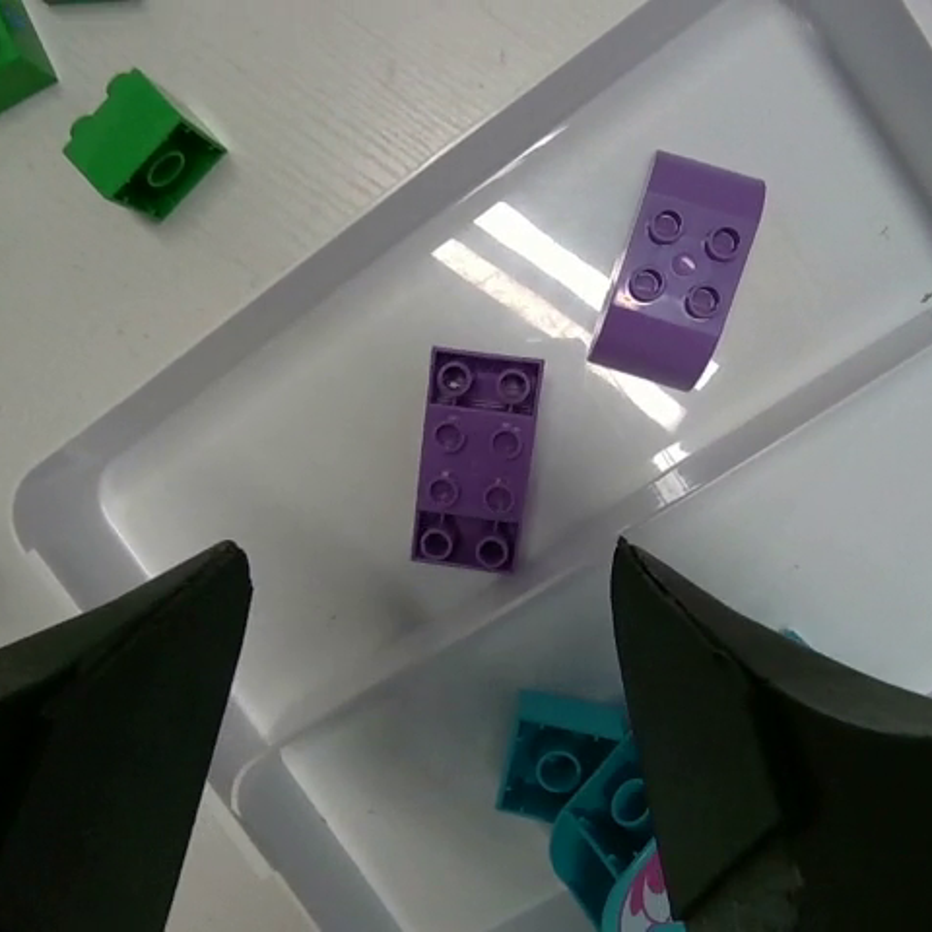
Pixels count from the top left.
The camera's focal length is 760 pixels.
From the image, the width of the green lego at (x=138, y=150) is estimated at 3 centimeters.
The distance from the camera to the tray at (x=911, y=272) is 22 centimeters.
